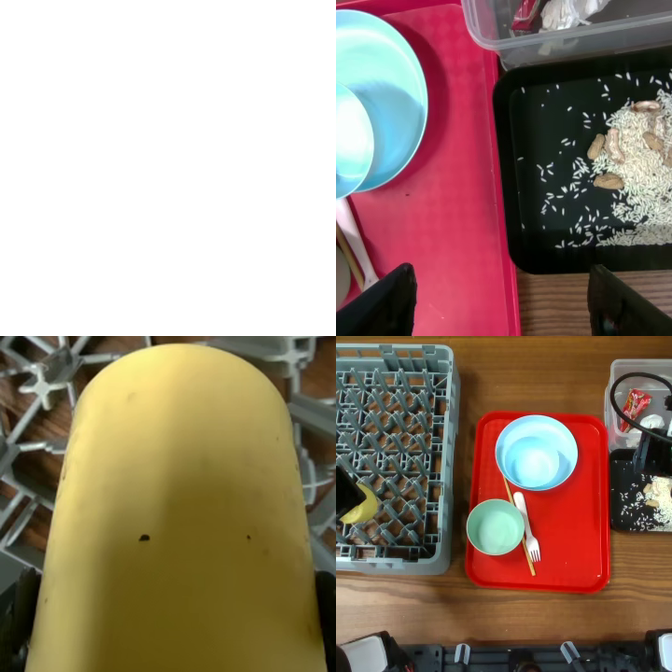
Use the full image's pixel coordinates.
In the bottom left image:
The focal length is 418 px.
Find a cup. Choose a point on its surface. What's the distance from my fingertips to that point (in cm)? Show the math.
Where the fingertips would meet: at (176, 597), depth ≈ 9.5 cm
Cup: at (180, 501), depth ≈ 8.0 cm
Forward = object depth − fingertip depth = 8.0 − 9.5 = -1.5 cm
Right of the fingertips ≈ 0.1 cm
Down from the fingertips ≈ -2.4 cm
Straight-line distance = √(forward² + right² + down²) = √((-1.5)² + 0.1² + (-2.4)²) = 2.8 cm
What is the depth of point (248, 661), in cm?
6.7
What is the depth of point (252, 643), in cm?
6.9
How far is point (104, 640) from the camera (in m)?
0.07
